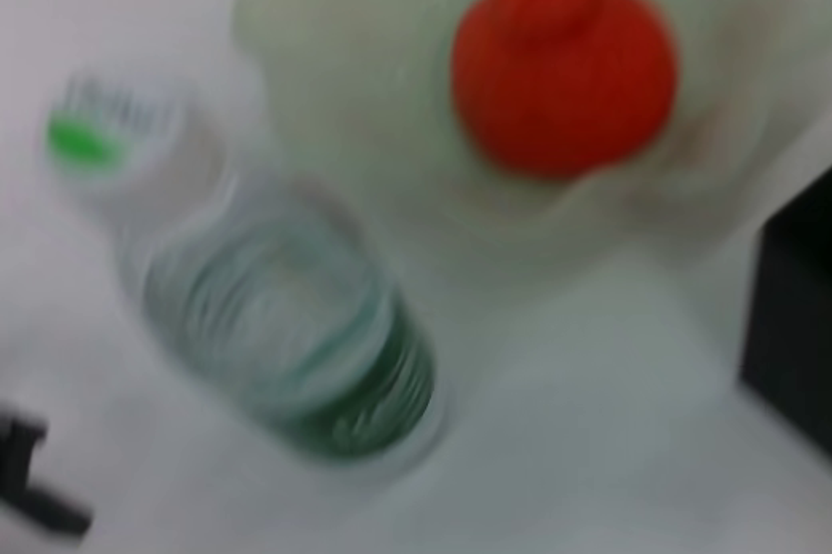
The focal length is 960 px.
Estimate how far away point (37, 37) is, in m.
0.457
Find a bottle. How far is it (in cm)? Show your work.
Pixel: (249, 277)
Edge pixels: (175, 358), (304, 192)
Size in the image = sqrt((304 - 175)**2 + (358 - 192)**2) = 210 px
Physical size ~ 5.2 cm
Depth = focal length * physical size / size in the image = 960 * 5.2 / 210 = 23.8 cm
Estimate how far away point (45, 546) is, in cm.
33.4
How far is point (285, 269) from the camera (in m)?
0.233
